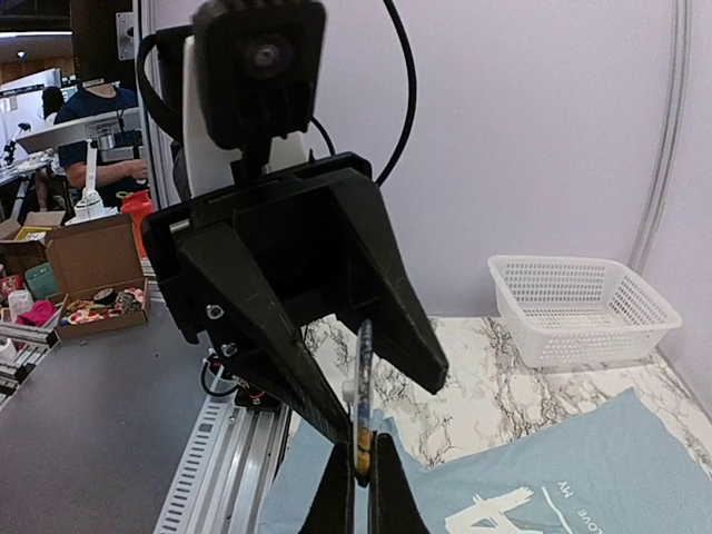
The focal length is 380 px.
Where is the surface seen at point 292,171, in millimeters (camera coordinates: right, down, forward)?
(-23, -40, 160)

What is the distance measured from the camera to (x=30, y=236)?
207.1cm

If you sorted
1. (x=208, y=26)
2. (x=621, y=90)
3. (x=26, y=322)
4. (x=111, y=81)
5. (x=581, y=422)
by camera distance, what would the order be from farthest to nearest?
(x=26, y=322) → (x=111, y=81) → (x=621, y=90) → (x=581, y=422) → (x=208, y=26)

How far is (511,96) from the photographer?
1.930 feet

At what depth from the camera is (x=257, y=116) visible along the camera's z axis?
0.383 ft

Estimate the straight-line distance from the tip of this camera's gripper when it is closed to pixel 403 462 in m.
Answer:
0.391

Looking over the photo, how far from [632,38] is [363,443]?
32.94 inches

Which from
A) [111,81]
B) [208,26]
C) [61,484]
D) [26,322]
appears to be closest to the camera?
[208,26]

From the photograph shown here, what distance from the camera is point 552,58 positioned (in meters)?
0.547

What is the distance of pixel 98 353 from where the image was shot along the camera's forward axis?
1.943ft

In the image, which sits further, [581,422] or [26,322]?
[26,322]

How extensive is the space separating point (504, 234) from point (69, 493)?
33.38 inches

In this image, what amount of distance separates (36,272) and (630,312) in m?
2.868

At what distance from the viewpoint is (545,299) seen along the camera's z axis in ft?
2.437

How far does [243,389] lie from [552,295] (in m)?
0.640

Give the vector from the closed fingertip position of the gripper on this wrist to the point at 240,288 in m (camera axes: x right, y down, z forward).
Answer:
(-0.034, -0.044, 0.022)

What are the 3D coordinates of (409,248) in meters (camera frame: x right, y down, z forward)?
(0.123, -0.031, 0.739)

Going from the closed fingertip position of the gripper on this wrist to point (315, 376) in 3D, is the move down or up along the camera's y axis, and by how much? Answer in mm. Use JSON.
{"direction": "up", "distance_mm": 20}

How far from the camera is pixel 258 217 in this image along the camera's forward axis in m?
0.138

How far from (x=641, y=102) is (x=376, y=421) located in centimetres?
77.0

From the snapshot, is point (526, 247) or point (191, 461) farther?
point (526, 247)

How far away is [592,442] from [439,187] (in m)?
0.500

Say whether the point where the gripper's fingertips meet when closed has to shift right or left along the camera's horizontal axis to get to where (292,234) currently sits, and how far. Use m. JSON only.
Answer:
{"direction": "left", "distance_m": 0.023}

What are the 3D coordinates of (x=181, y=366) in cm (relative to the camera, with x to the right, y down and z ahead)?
(-27.3, 16.9, 58.1)

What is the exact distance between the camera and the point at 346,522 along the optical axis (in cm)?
6.1

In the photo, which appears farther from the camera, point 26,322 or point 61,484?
point 26,322

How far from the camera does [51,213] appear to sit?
7.232ft
